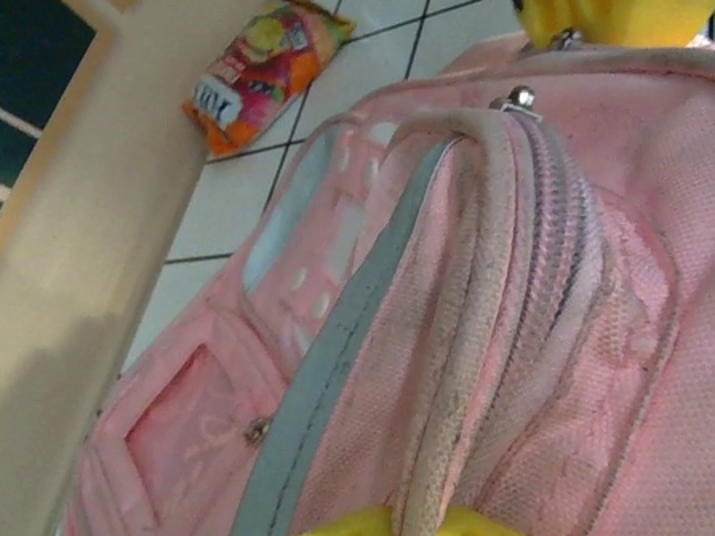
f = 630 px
Q: What's the depth to the snack packet at x=287, y=45?
A: From the lens, the snack packet at x=287, y=45 is about 0.510 m away.
Q: Report the longest visible dimension of the snack packet at x=287, y=45.
A: Taking its longest dimension, the snack packet at x=287, y=45 measures about 0.142 m.
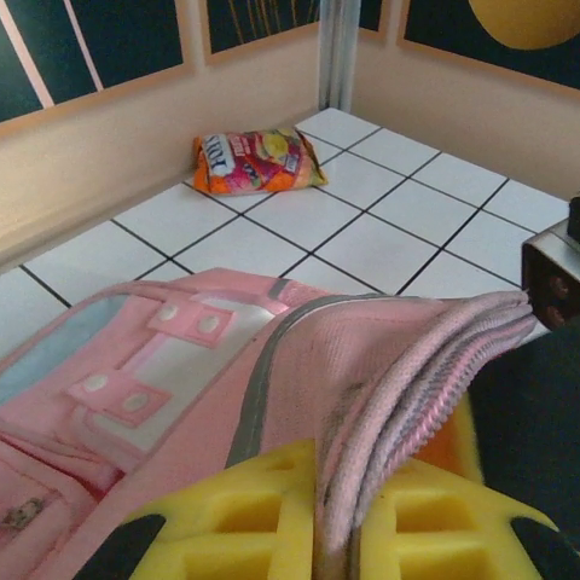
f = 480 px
Q: What's the depth to the pink bag at x=76, y=447?
A: From the lens, the pink bag at x=76, y=447 is about 0.258 m away.
